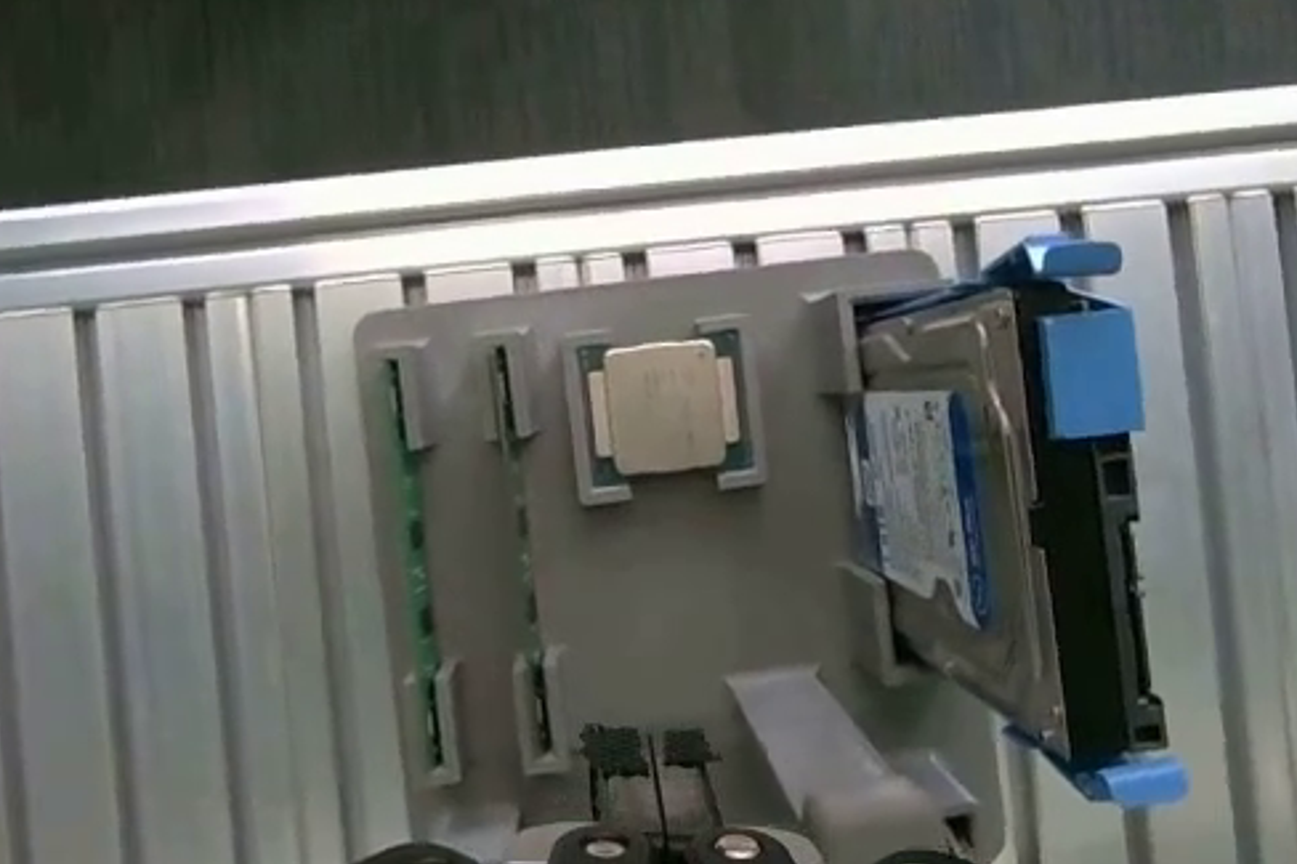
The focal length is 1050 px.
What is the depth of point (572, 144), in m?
1.216
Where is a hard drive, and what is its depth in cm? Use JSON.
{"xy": [990, 485], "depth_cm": 24.2}
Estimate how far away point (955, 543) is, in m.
0.267
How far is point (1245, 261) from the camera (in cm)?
38.1
